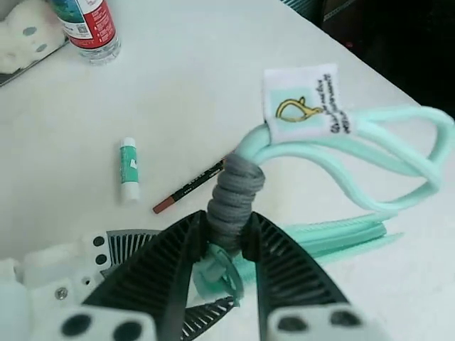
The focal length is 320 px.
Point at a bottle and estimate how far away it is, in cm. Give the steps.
Position in the image: (88, 24)
Edges: (67, 36), (110, 13)
Size in the image = sqrt((110 - 67)**2 + (36 - 13)**2) = 49 px
Actual size ~ 5.9 cm
Distance from the camera = focal length * actual size / size in the image = 320 * 5.9 / 49 = 38.5 cm
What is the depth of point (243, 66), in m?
0.439
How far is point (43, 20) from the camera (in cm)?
40.2
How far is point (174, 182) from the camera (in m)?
0.374
